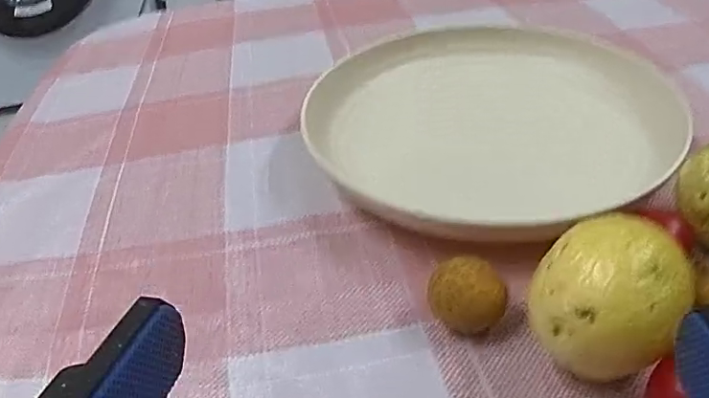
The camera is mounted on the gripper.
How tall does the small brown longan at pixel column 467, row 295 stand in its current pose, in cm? 2.5 cm
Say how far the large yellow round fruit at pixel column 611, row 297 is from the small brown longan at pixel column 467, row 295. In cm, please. 5.3 cm
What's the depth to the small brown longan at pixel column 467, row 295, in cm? 19.1 cm
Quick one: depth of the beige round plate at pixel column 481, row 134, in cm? 31.0 cm
